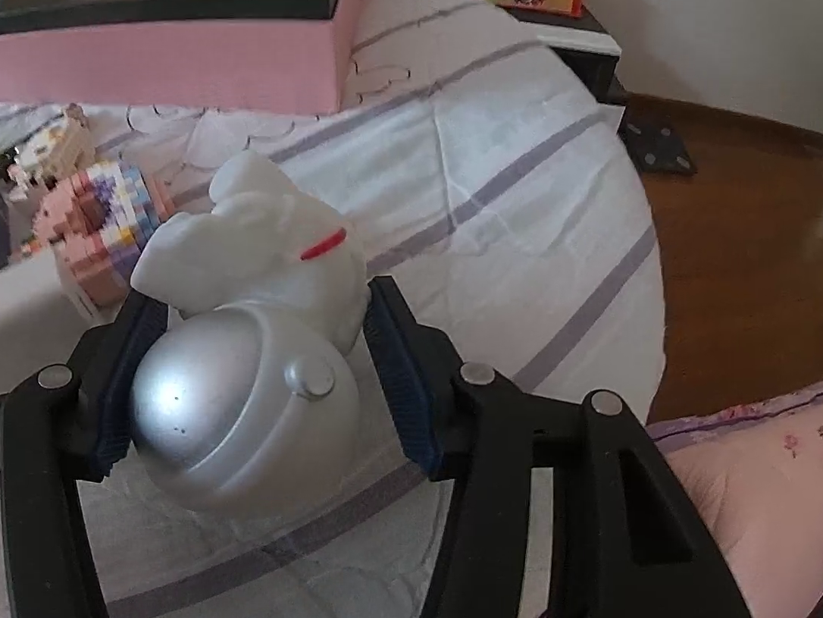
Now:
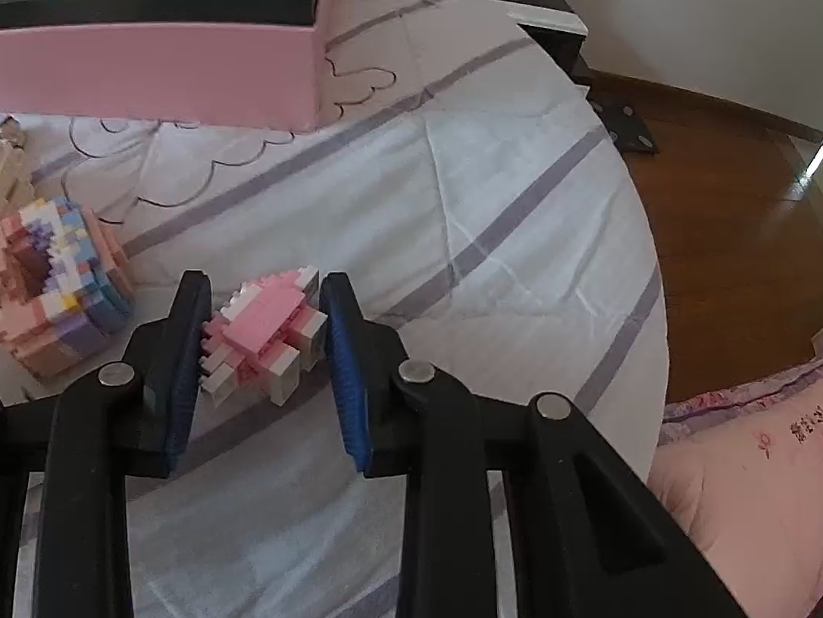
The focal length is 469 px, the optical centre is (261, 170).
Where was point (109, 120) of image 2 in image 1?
[161, 107]
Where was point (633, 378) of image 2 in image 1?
[622, 318]
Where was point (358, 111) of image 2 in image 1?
[375, 98]
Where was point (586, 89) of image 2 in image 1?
[621, 108]
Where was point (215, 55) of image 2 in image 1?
[251, 48]
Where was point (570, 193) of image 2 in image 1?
[563, 163]
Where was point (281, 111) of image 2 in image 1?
[308, 97]
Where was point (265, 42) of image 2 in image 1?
[292, 36]
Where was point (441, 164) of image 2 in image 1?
[445, 138]
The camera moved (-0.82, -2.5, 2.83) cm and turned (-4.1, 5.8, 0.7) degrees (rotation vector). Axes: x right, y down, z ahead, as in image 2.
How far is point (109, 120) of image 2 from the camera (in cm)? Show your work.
Same point in image 1: (161, 107)
Lens distortion: small
Without the rotation = (161, 107) rotated by (4.1, -5.8, -0.7) degrees = (107, 72)
Shift in y = 72 - 120 = -48 px
Pixels from centre = 72 - 170 = -98 px
Depth = (focal length * move down - pixels from centre * move ahead) / shift = (469 * (-2.5) - (-98) * 2.83) / (-48) = (-1172.5 - (-277.34)) / (-48) = -895.16 / (-48) = 18.6 cm
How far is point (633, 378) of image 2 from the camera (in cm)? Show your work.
Same point in image 1: (622, 318)
Lens distortion: too large to triangulate
Depth by eye: about 9.7 cm
